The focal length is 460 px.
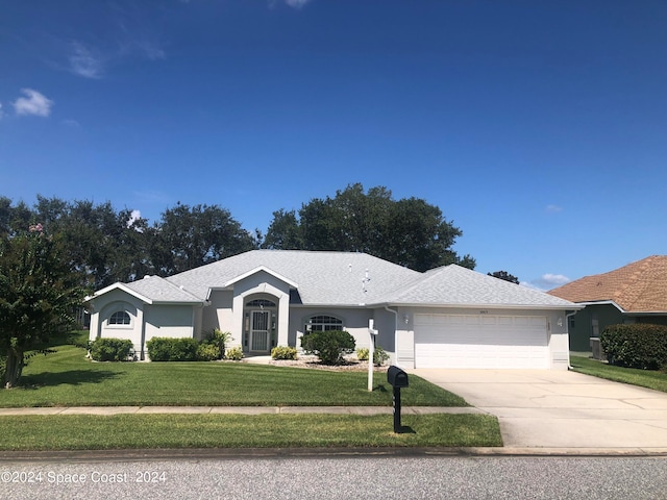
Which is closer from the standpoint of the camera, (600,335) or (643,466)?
(643,466)

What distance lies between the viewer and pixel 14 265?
41.3 feet

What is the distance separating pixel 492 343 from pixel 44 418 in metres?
15.8

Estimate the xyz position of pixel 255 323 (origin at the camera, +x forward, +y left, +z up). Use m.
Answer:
(23.11, 3.86, -3.65)

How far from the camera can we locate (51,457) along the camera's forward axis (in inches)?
277

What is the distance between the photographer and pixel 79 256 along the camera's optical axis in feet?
144

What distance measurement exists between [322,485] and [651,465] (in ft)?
16.8

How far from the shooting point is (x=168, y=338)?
777 inches

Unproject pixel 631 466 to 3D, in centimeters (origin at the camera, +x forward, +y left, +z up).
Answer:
(701, -449, -326)

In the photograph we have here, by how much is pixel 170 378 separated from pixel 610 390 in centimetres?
1335

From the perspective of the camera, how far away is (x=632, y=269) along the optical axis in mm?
27609

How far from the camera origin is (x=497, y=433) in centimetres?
842

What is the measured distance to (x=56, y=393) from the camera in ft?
38.6

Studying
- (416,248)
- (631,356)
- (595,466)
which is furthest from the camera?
(416,248)

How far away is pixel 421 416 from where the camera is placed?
9.65 metres

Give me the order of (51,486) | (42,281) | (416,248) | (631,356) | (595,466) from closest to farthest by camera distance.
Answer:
(51,486)
(595,466)
(42,281)
(631,356)
(416,248)

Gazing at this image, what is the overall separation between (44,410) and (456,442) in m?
8.58

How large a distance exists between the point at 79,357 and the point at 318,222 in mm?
31908

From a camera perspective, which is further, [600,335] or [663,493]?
[600,335]

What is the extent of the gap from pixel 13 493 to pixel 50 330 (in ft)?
27.6

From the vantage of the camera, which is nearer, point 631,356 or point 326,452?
point 326,452

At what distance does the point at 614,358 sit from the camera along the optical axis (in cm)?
2108

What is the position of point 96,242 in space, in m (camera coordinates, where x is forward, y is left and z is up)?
(44.12, 22.52, 0.74)
